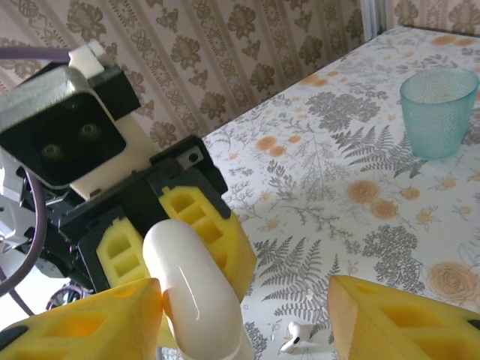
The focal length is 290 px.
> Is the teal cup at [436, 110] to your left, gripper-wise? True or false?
False
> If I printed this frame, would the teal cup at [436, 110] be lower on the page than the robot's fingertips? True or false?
False.
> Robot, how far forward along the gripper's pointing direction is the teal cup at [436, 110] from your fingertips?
Around 25.2cm to go.
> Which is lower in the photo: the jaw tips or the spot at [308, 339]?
The spot at [308, 339] is lower in the photo.
